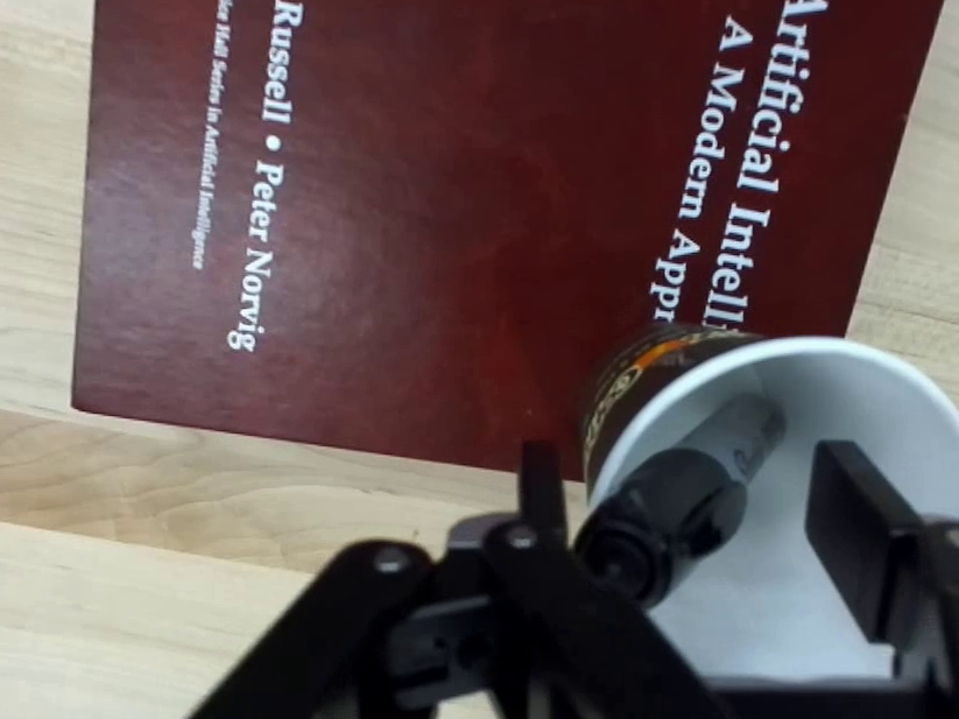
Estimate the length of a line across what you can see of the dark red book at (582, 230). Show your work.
Physical span ~ 24.2 cm
Endpoints: (84, 230), (873, 230)
Apparent span = 873 - 84 = 789 px
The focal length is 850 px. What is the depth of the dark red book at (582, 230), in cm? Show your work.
Depth = focal length * physical span / apparent span = 850 * 24.2 / 789 = 26.1 cm
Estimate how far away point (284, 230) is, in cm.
25.7
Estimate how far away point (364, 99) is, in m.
0.250
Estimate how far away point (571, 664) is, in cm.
9.0
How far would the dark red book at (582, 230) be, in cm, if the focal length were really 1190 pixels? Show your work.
Depth = focal length * physical span / apparent span = 1190 * 24.2 / 789 = 36.5 cm
